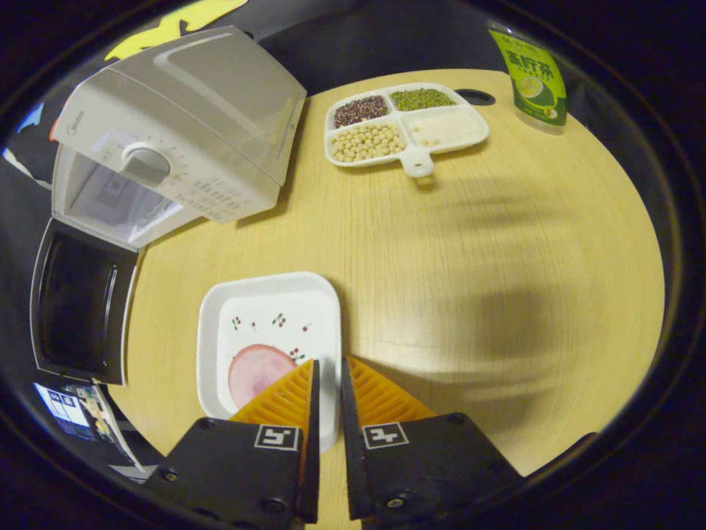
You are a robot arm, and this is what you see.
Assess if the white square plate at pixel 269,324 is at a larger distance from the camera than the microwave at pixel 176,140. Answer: Yes.
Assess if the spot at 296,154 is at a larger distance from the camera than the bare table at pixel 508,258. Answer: Yes.
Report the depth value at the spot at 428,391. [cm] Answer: 12.0 cm.
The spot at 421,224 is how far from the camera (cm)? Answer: 16.1 cm.
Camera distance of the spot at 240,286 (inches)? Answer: 7.2 in.
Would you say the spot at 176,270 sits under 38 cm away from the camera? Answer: Yes.
